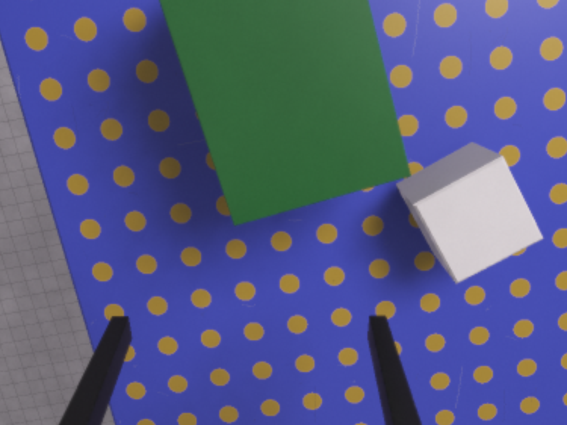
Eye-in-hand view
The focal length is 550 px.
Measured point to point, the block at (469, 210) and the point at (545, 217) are 5.9 centimetres apart.
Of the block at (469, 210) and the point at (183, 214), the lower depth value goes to the block at (469, 210).
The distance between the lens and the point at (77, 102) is 22.4 centimetres.
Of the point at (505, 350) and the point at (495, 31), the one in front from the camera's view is the point at (495, 31).
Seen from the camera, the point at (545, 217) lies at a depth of 23.4 centimetres.
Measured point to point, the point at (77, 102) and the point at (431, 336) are 18.5 centimetres apart.
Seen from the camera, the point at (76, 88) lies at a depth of 22.3 centimetres.
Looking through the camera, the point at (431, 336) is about 25.0 centimetres away.
